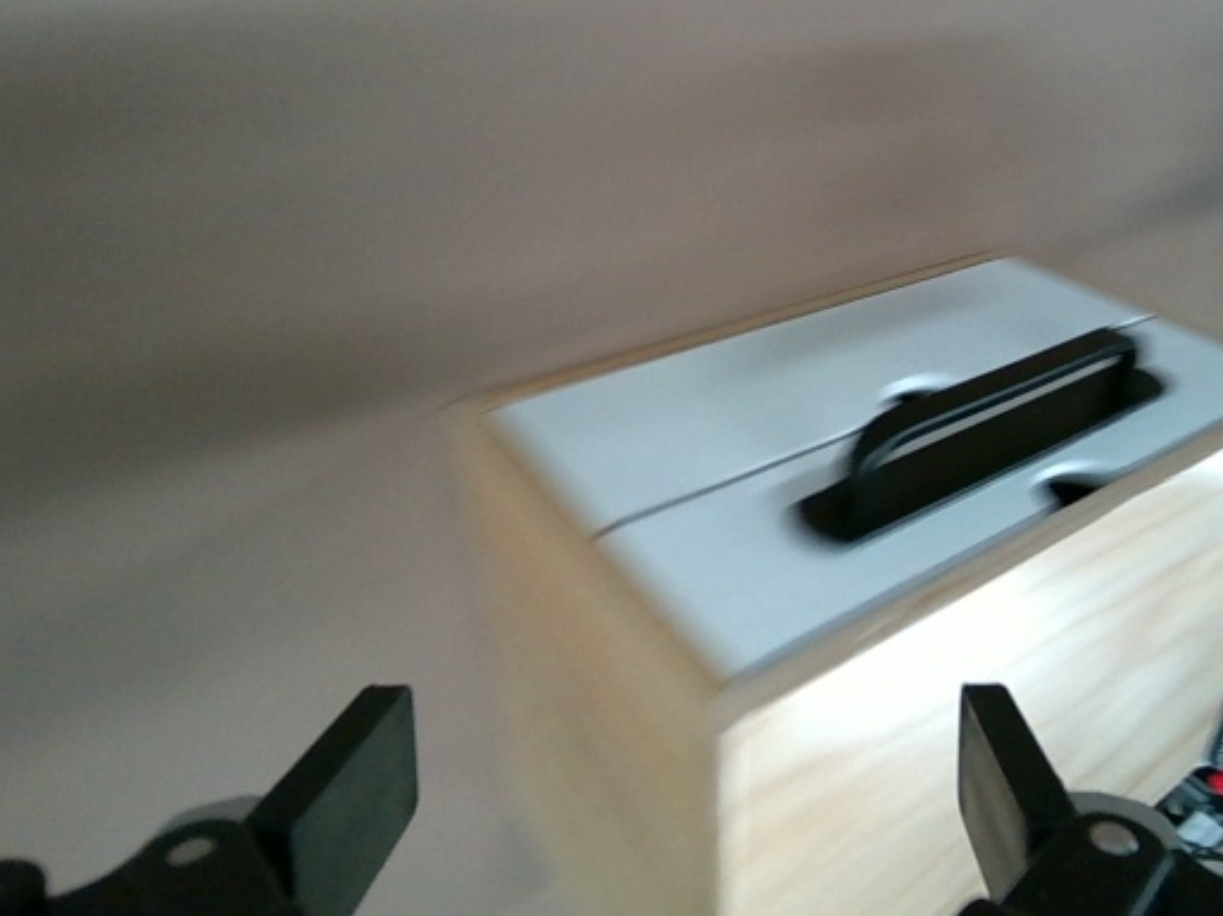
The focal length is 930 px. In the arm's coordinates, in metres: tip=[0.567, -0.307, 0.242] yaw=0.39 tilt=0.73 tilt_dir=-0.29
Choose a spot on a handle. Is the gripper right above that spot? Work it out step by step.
Handle: at (943, 441)
Spot straight below the gripper: (333, 255)
Gap right in the picture: about 0.160 m
Gap up in the picture: about -0.060 m
Picture right, in the arm's axes = (cos(yaw), sin(yaw)) = (cos(0.39), sin(0.39)) = (0.925, 0.380)
Picture up, in the arm's axes = (-sin(yaw), cos(yaw)) = (-0.380, 0.925)
Move = gap right * picture right + gap up * picture up = 0.160 * (0.925, 0.380) + (-0.060) * (-0.380, 0.925) = (0.171, 0.005) m
Target = tip + move = (0.567, -0.307) + (0.171, 0.005) = (0.738, -0.302) m
Distance to move = sqrt(0.171^2 + 0.005^2) = 0.171 m
Lined up (within 0.02 m)? 0.171 >= 0.02, so no
